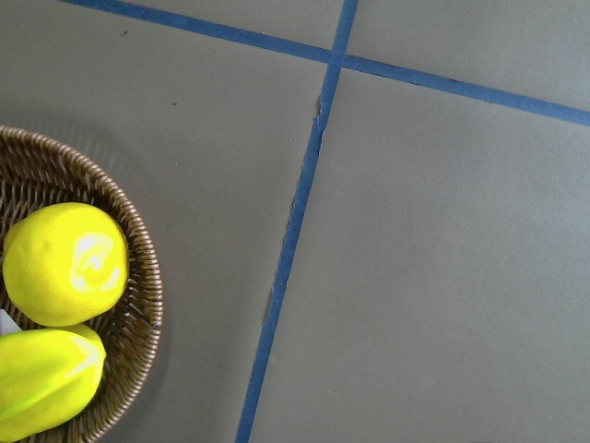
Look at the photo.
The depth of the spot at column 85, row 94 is 321mm.
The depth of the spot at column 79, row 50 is 320mm.
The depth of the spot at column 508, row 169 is 316mm.
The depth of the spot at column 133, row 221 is 276mm.
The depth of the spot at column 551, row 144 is 315mm.
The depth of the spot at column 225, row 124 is 320mm.
